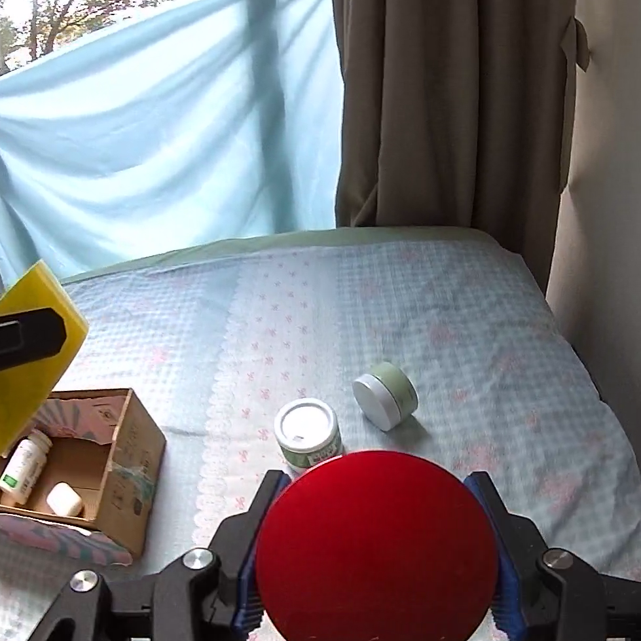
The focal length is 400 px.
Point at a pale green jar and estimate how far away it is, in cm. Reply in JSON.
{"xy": [387, 393], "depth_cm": 42.3}
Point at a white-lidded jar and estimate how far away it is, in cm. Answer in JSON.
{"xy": [308, 433], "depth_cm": 40.8}
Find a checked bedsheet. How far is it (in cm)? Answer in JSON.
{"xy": [439, 298], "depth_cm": 61.9}
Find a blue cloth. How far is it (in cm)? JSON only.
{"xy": [145, 128], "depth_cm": 74.6}
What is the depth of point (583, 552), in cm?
33.5
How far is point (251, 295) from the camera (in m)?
0.649
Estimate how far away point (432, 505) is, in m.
0.084
